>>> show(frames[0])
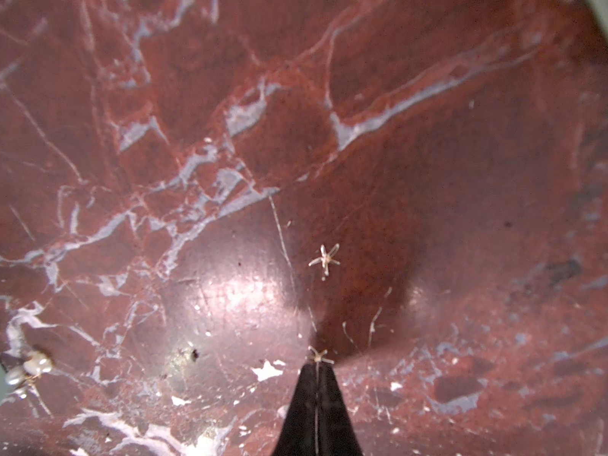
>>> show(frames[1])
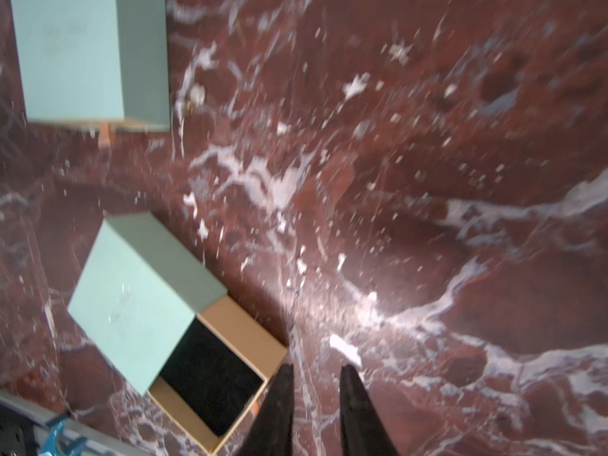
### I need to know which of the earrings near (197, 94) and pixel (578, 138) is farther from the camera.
earrings near (197, 94)

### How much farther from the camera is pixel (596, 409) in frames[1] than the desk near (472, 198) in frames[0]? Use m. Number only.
0.064

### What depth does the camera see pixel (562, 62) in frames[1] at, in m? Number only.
0.118

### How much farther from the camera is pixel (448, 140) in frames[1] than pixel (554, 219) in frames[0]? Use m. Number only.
0.070

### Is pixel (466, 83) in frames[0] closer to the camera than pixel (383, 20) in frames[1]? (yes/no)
yes

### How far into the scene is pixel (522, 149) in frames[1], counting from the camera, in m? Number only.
0.128

